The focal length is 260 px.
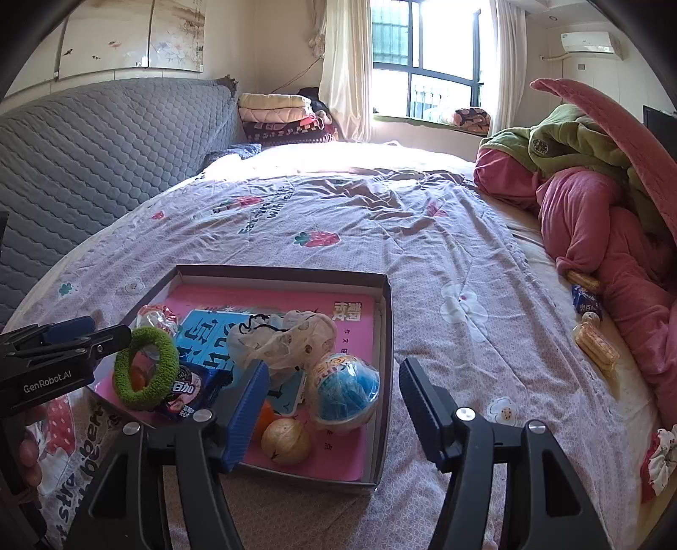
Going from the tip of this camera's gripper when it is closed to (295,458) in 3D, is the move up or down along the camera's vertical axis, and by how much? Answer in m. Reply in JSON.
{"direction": "down", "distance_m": 0.068}

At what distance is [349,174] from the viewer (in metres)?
0.74

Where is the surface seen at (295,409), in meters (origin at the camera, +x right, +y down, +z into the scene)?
(-0.033, 0.090, 0.193)

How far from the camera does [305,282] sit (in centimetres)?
31.5

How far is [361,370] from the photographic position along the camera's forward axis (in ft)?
0.52

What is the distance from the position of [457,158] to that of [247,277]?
1422 millimetres

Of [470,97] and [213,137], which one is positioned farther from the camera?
[470,97]

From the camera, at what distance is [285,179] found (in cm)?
70.9

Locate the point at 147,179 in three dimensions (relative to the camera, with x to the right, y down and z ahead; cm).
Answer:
(-74.6, -46.1, 74.8)

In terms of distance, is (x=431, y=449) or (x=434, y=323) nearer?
(x=431, y=449)

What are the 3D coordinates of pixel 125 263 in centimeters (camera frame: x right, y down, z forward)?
(-40.0, -6.2, 37.3)

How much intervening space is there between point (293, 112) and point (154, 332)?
1830mm

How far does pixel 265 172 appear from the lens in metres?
0.78

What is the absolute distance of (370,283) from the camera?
0.30 meters

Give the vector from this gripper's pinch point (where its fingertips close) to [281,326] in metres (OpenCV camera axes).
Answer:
(-0.043, -0.013, 0.069)

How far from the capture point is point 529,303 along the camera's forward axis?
0.28m

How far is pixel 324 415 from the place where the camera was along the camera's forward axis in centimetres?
14.7

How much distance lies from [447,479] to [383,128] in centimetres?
283.5

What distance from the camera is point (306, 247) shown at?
0.41 metres

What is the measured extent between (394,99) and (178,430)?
356.4 cm

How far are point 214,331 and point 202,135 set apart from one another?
1.31 metres

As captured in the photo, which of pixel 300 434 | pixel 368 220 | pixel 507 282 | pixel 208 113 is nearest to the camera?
pixel 300 434

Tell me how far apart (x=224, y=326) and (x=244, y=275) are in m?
0.08

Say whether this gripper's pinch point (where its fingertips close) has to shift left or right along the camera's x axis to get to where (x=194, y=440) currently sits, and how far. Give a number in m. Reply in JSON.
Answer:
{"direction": "left", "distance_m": 0.044}

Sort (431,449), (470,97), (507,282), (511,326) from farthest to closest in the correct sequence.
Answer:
(470,97) > (507,282) > (511,326) > (431,449)

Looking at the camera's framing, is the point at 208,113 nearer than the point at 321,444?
No

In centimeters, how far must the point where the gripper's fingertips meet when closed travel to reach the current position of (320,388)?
3.4
